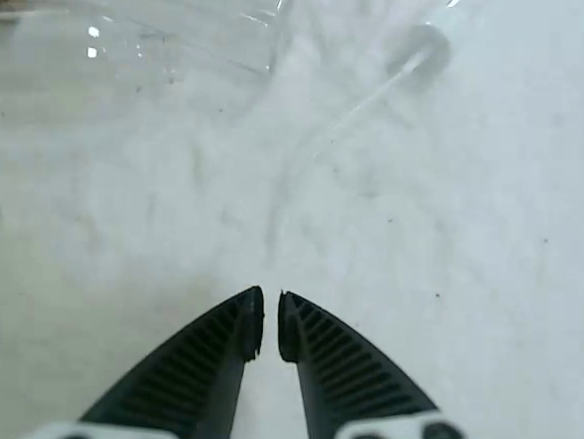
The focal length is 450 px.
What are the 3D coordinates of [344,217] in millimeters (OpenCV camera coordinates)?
(23, -1, 196)

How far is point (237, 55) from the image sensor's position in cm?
21.8

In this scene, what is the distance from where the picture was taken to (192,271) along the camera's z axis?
18.6cm

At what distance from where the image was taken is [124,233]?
0.620 feet

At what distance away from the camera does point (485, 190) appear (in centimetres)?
20.2

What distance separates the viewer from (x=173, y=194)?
0.640ft

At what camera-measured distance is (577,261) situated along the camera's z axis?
0.194 meters

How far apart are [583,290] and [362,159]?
0.109 m

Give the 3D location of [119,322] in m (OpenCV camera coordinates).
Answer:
(-0.067, 0.040, 0.178)

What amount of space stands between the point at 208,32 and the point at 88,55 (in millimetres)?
56

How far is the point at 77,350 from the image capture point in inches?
6.86

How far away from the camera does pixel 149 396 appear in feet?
0.292

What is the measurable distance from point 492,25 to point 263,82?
0.120 m

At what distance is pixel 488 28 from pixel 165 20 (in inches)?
6.32

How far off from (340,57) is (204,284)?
12.5 centimetres

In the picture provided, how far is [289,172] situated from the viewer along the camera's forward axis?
0.201m

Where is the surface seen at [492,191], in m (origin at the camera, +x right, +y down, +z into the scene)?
(0.090, -0.013, 0.202)

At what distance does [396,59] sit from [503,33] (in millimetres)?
58
